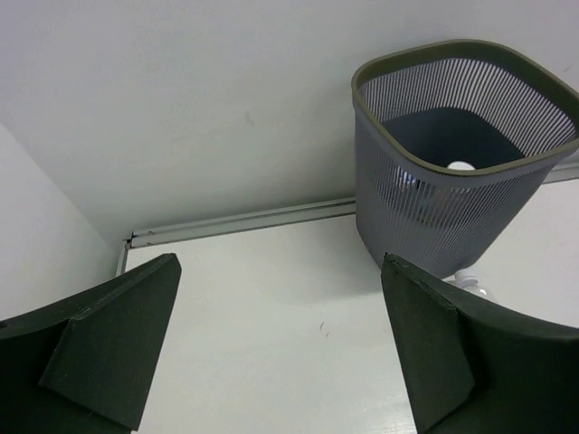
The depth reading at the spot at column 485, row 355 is 6.9 centimetres.
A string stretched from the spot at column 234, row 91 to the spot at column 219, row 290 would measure 34.3 centimetres.
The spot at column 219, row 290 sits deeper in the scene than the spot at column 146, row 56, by 13.3 centimetres.
